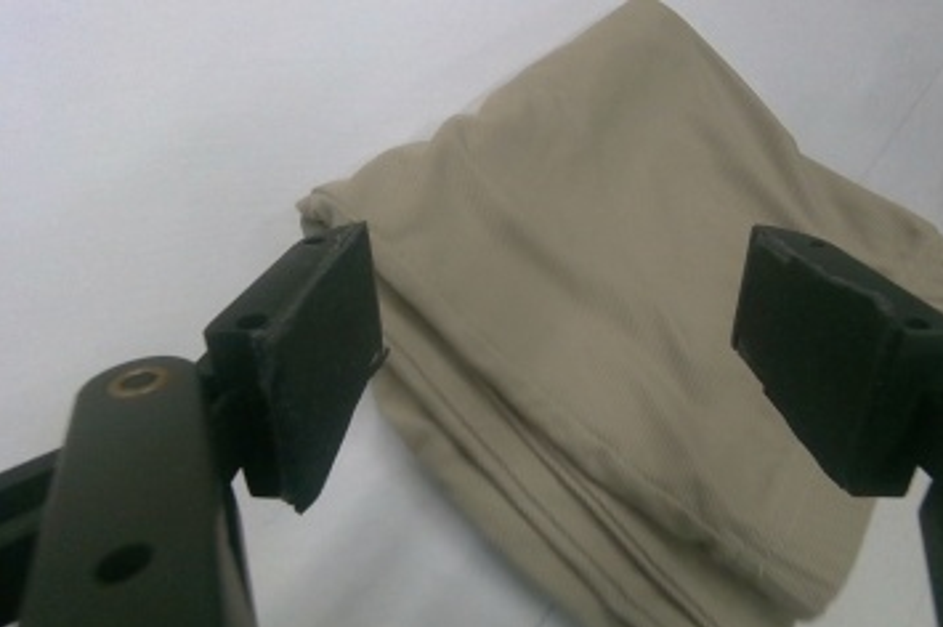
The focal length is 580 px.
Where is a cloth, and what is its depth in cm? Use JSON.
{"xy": [561, 219], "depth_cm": 18.6}
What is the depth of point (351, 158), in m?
0.207
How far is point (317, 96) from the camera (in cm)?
21.5
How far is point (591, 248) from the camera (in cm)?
18.5
